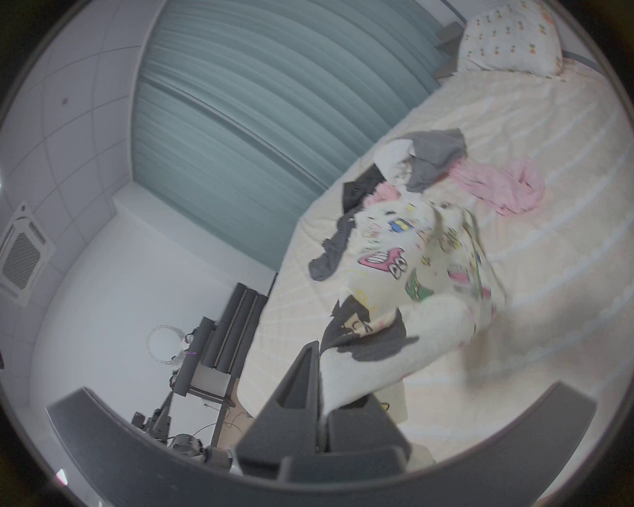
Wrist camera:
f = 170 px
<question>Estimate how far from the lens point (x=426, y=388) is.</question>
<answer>0.6 feet</answer>
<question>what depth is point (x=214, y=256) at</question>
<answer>7.3 feet</answer>
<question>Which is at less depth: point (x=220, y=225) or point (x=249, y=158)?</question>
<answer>point (x=249, y=158)</answer>
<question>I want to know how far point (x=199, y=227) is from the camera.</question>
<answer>7.4 feet</answer>
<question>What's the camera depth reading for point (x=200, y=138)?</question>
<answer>4.3 feet</answer>
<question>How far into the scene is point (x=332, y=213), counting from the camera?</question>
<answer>3.0 feet</answer>
